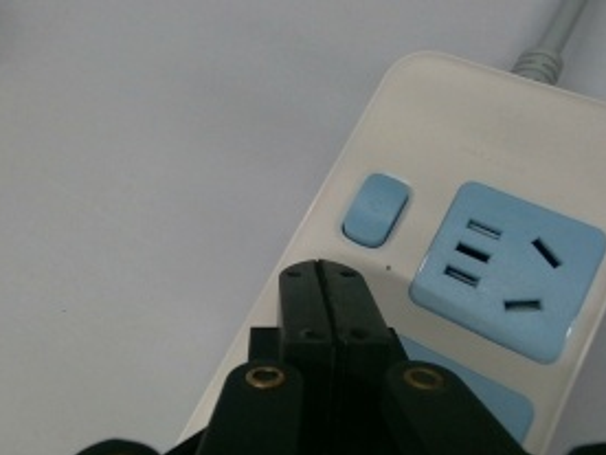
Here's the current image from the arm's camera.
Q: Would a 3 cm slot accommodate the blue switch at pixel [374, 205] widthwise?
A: yep
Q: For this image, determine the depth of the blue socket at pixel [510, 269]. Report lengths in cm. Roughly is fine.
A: 11 cm
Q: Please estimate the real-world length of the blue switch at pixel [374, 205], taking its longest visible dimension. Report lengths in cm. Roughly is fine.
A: 2 cm
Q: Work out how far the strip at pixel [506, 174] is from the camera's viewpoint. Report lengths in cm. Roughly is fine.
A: 11 cm
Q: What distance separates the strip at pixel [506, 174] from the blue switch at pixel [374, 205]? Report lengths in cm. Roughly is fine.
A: 3 cm
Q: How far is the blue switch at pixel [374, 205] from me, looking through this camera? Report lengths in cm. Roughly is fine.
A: 12 cm
